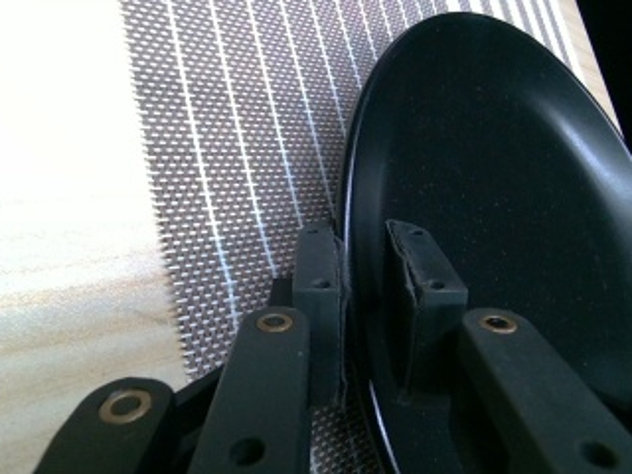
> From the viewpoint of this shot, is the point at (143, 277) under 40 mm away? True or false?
False
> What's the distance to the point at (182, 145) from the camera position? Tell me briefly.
Its depth is about 107 mm.
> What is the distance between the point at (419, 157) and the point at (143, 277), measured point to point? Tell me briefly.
Estimated: 103 mm.
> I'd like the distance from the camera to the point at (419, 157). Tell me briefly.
Its depth is about 154 mm.
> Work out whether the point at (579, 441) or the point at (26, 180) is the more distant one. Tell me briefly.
The point at (26, 180), I'd say.
